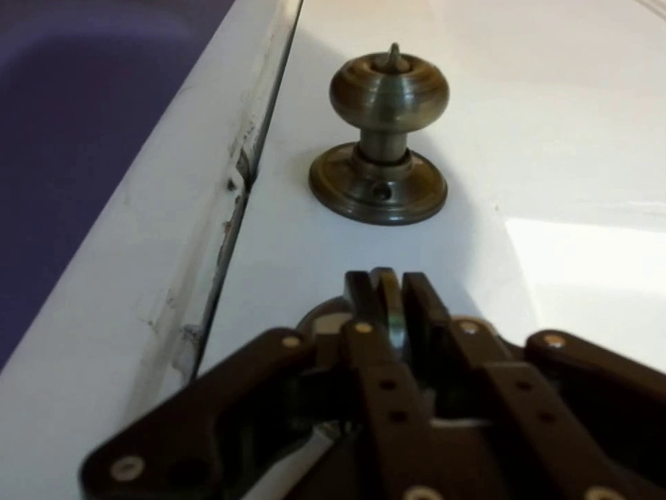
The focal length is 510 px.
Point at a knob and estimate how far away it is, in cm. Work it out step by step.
Location: (374, 181)
Edges: (377, 223), (380, 53)
Size in the image = √((380 − 377)² + (223 − 53)²) = 170 px
Real size ≈ 7.4 cm
Depth = focal length × real size / size in the image = 510 × 7.4 / 170 = 22.2 cm
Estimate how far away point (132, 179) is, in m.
0.218
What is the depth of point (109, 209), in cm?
20.2
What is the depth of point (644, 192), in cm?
26.9
